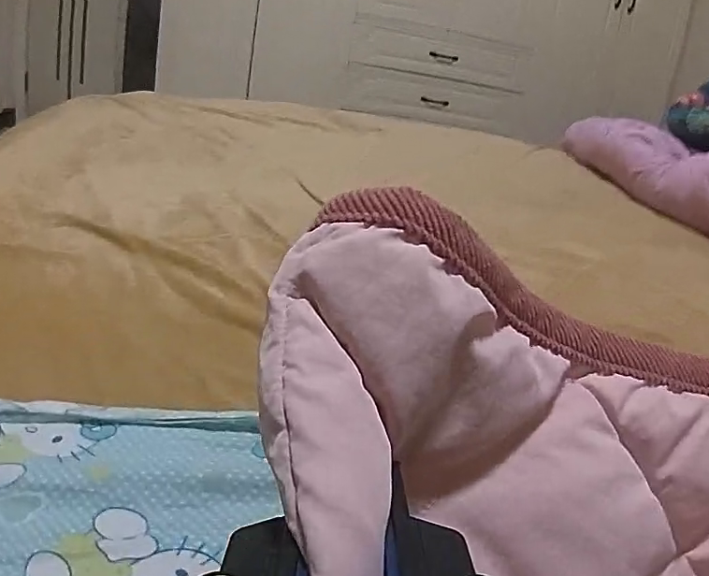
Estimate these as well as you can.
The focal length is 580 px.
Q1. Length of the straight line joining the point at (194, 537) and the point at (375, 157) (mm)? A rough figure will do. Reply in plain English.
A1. A straight line from the point at (194, 537) to the point at (375, 157) would be 931 mm long.

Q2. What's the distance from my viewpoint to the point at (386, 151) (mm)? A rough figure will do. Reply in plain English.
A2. In this image, the depth of the point at (386, 151) is roughly 1195 mm.

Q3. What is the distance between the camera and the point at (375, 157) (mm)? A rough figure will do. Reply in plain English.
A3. The point at (375, 157) is at a depth of 1139 mm.

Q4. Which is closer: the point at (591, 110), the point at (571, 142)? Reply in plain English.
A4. In the depth comparison of the point at (591, 110) and the point at (571, 142), the closer one is the point at (571, 142).

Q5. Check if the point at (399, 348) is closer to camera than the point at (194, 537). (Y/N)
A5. Y.

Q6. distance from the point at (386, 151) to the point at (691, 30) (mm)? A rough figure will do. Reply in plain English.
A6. A string stretched from the point at (386, 151) to the point at (691, 30) would measure 2177 mm.

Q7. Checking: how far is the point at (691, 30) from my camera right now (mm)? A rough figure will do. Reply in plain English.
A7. Looking through the camera, the point at (691, 30) is about 2290 mm away.

